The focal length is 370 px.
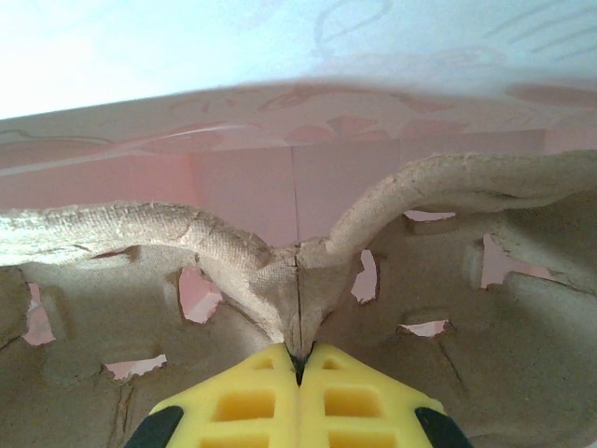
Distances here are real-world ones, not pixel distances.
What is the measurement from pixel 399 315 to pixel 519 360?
4.1cm

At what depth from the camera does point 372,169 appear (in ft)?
0.712

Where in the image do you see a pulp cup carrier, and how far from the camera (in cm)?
[187, 243], 7.8 cm

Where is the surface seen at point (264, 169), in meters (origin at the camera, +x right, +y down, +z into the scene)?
(-0.022, -0.037, 0.234)

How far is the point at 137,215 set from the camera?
0.075 m

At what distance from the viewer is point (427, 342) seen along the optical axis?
124 mm

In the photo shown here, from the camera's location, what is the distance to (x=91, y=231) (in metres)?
0.075

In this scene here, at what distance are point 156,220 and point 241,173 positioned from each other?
16.7cm

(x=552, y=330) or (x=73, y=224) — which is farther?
(x=552, y=330)

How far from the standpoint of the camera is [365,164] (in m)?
0.217

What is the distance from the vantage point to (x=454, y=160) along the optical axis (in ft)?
0.249

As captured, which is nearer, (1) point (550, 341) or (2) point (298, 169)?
(1) point (550, 341)

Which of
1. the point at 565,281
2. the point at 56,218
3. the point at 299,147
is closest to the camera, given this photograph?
the point at 56,218

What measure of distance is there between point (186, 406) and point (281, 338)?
3.3 centimetres

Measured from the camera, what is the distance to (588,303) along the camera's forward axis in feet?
0.349

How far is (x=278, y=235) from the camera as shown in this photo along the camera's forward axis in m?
0.244

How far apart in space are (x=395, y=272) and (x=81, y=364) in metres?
0.105

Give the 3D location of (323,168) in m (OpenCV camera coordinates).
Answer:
(0.015, -0.036, 0.225)
